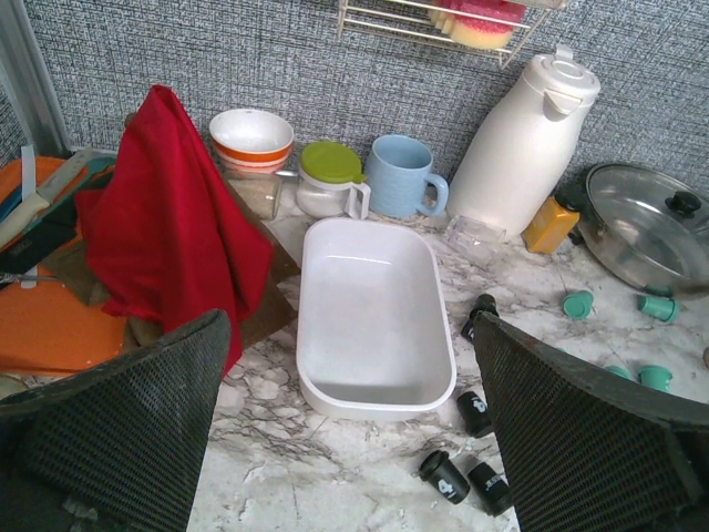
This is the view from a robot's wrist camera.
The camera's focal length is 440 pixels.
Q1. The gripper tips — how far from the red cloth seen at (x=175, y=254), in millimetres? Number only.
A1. 281

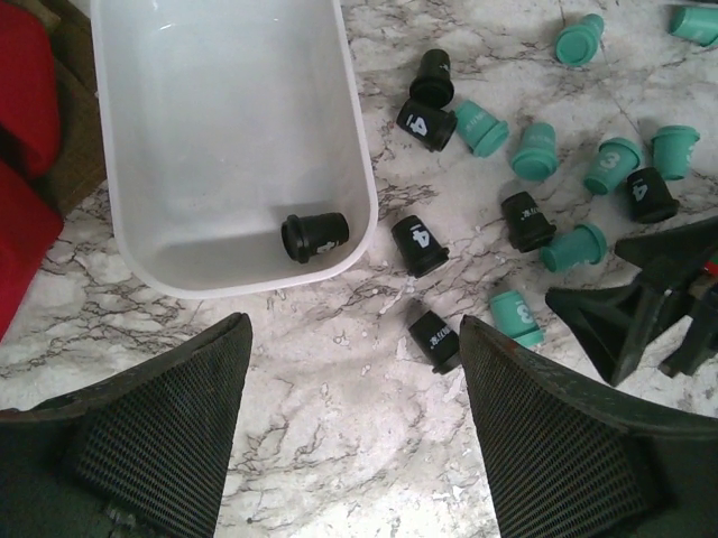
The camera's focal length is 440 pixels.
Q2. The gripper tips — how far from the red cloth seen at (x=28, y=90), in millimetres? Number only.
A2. 273

